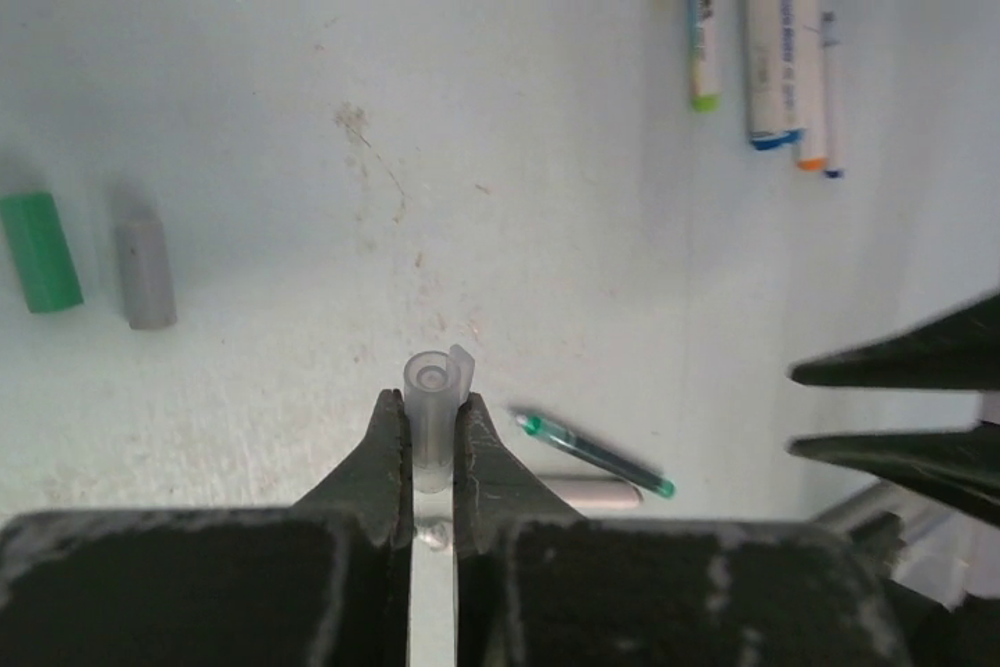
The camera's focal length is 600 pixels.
Q1. Which of these is closer to the viewer: the green cap at pixel (31, 221) or the thin green pen at pixel (542, 427)?
A1. the green cap

Q2. The green cap at pixel (31, 221) to the thin green pen at pixel (542, 427), how far (inches)?
A2. roughly 7.6 inches

Q3. Along whichever side is longest, how long is the green cap at pixel (31, 221) (inches)?
A3. roughly 1.2 inches

